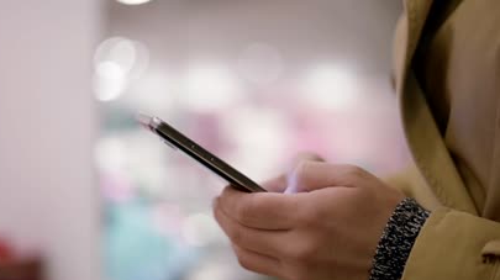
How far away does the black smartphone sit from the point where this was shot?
72.3 cm
